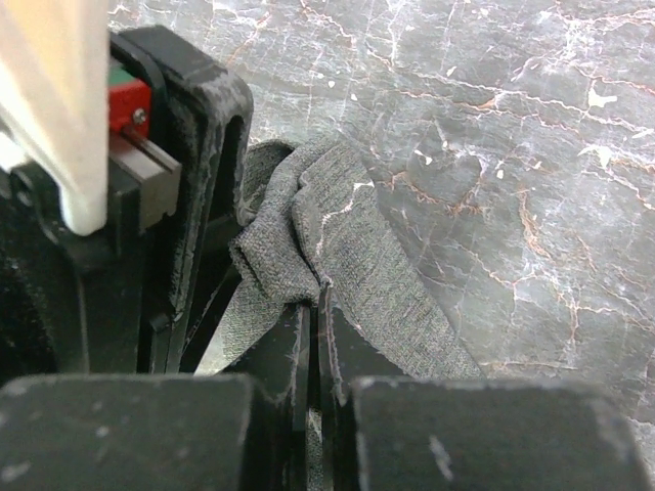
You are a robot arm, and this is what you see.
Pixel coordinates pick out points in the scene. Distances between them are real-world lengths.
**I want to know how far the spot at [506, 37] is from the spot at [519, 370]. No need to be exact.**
148 millimeters or so.

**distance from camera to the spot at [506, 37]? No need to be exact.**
Its depth is about 201 millimeters.

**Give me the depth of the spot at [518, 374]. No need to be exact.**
Maybe 181 millimeters.

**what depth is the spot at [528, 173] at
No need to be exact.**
Around 191 millimeters.

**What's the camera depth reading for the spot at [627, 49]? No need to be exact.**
I'd estimate 191 millimeters.

